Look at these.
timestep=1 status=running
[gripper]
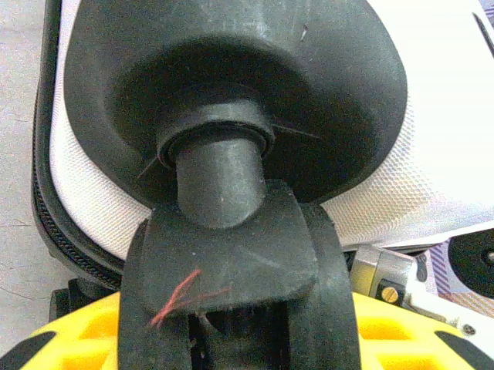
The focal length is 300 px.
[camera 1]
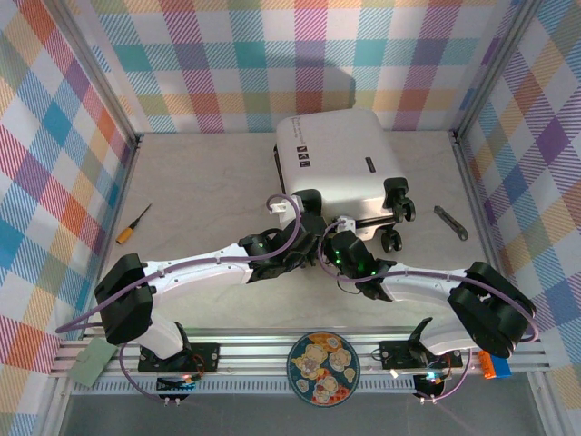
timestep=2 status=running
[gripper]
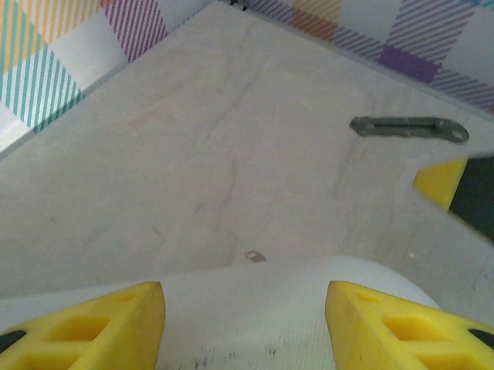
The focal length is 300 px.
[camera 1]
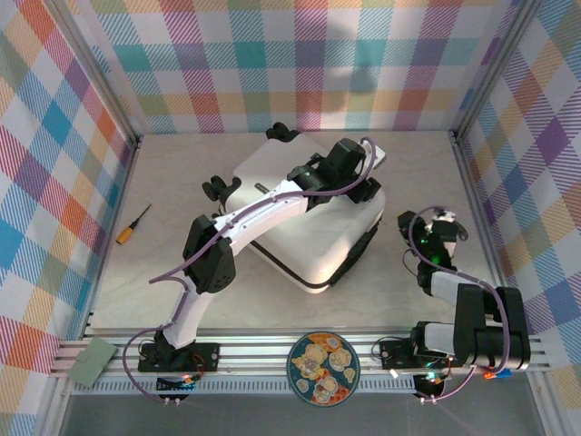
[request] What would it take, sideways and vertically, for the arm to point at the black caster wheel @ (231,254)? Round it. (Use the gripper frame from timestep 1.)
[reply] Left by 0 centimetres, up by 4 centimetres
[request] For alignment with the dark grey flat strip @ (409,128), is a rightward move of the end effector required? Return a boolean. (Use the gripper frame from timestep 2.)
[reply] True
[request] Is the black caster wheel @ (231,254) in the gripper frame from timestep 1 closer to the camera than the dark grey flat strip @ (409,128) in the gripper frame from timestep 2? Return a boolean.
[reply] True
